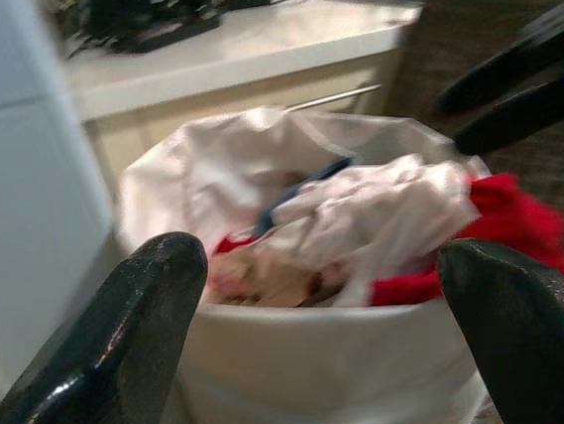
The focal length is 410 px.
the spot at x=347, y=381 depth:
264 millimeters
dist the spot at x=345, y=203 to the spot at x=347, y=381:
133 millimeters
true distance the spot at x=361, y=423 to the spot at x=166, y=104:
421 millimeters
the spot at x=234, y=147 distance from viewpoint:
486 millimeters
the spot at x=166, y=104 z-depth:
516 millimeters
distance from camera to the spot at x=361, y=423:
285 millimeters
spatial distance the spot at x=380, y=180 to the spot at x=234, y=147:
200 millimeters
